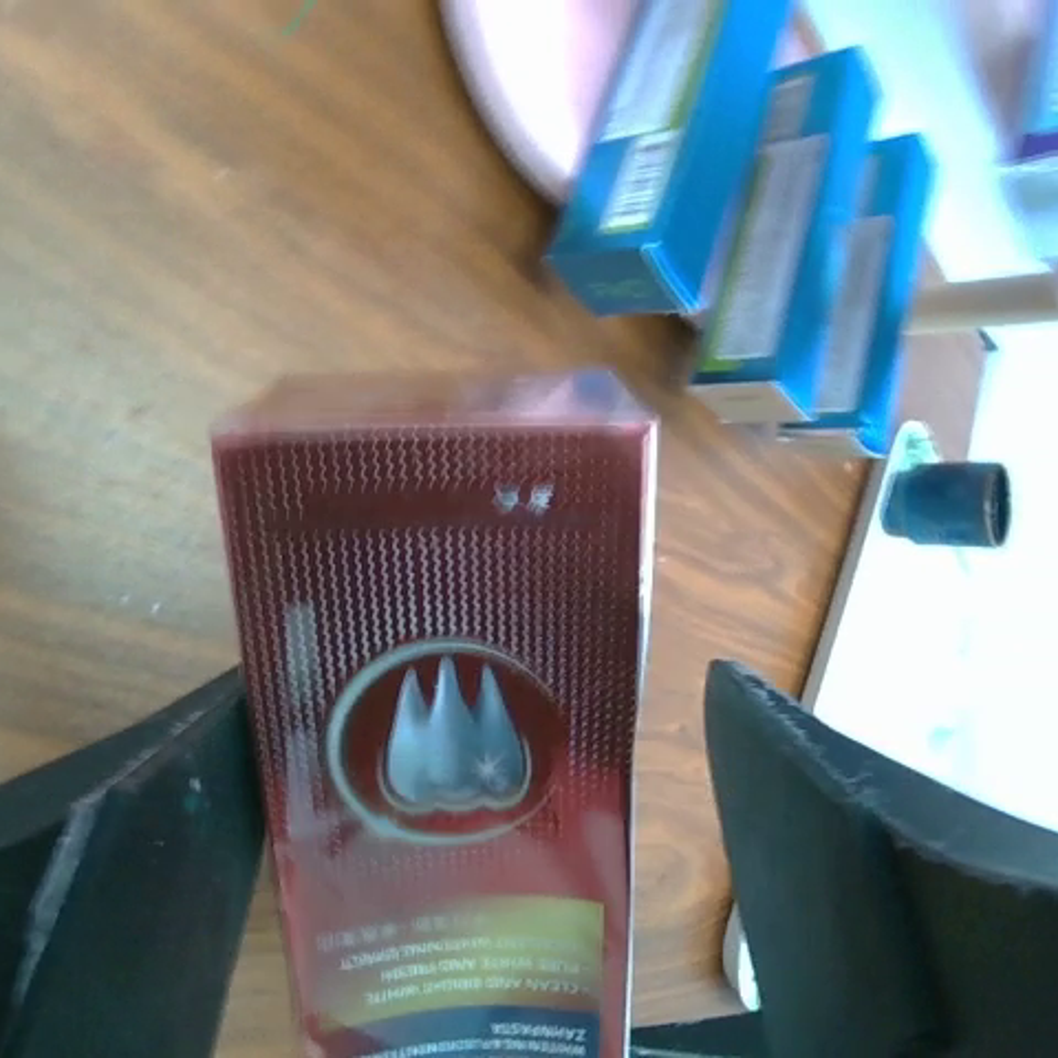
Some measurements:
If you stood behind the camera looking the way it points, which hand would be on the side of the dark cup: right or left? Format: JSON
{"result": "right"}
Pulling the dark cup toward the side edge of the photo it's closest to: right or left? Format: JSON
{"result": "right"}
